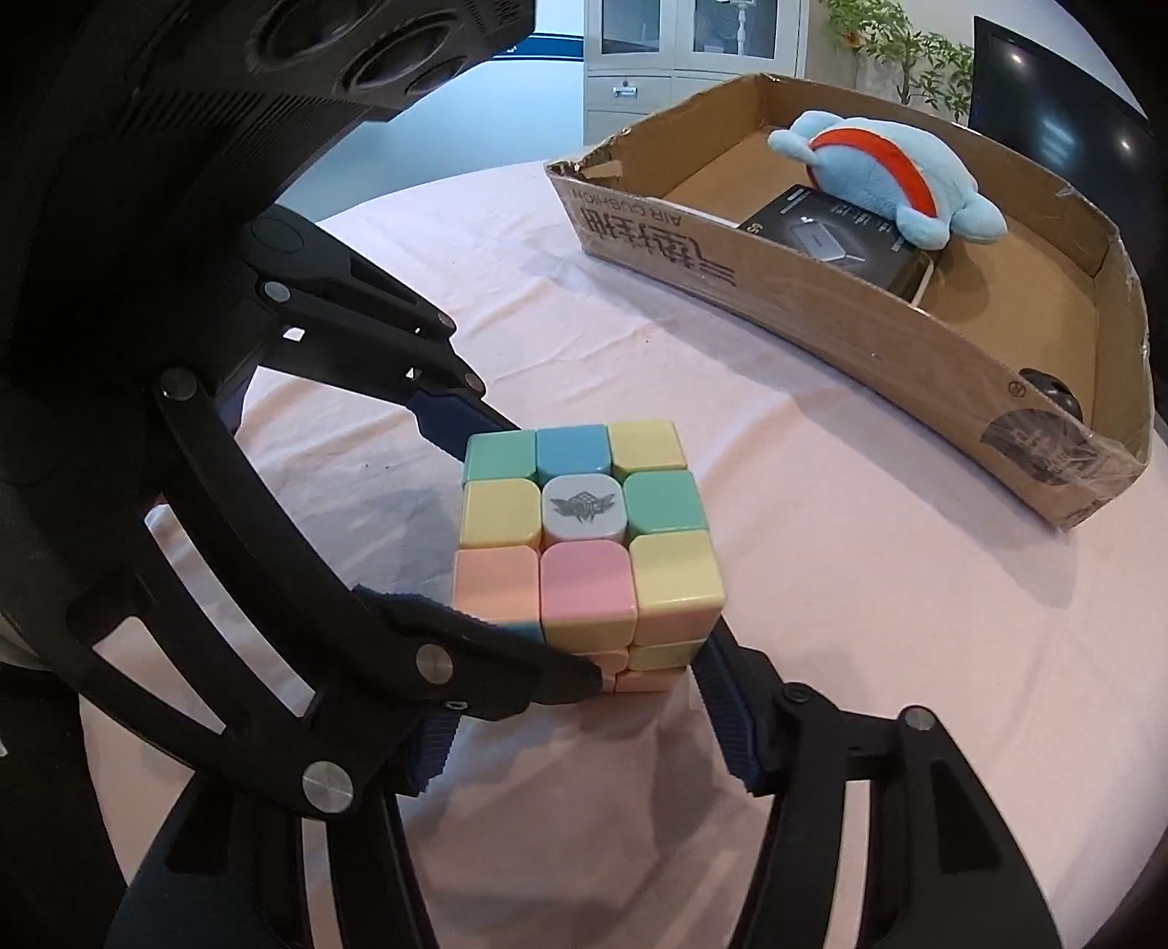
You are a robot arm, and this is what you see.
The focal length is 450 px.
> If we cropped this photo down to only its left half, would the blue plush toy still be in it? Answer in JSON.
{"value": "no"}
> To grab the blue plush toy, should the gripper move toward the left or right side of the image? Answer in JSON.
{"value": "right"}
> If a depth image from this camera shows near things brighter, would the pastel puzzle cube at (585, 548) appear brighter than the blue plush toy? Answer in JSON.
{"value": "yes"}
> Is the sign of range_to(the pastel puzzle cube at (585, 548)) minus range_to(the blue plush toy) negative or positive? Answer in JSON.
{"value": "negative"}
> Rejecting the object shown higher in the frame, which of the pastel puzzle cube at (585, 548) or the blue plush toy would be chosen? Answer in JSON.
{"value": "the pastel puzzle cube"}
